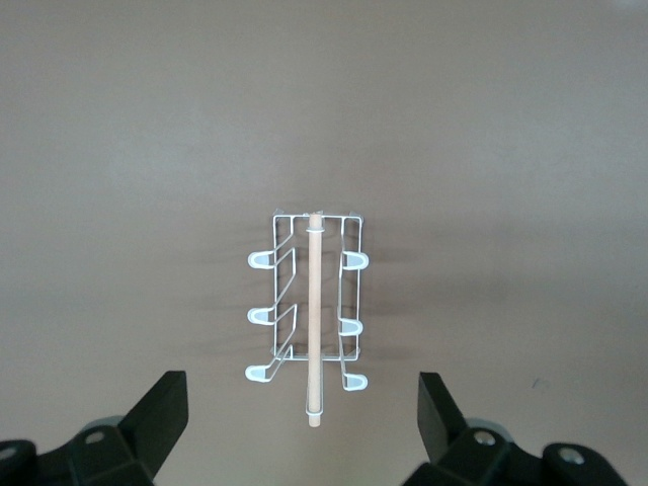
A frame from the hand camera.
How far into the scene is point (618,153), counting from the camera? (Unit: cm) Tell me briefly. Maybe 58.3 cm.
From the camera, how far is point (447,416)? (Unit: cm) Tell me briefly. Close to 11.8 cm.
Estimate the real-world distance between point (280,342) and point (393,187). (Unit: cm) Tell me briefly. Around 30.0 cm, point to point.
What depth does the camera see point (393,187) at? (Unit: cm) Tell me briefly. Around 58.9 cm.
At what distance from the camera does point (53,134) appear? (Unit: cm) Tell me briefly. Maybe 57.6 cm.
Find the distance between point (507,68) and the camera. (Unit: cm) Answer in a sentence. Point (507,68) sits about 56.4 cm away.
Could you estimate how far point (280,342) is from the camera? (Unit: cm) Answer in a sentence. Its depth is about 62.7 cm.
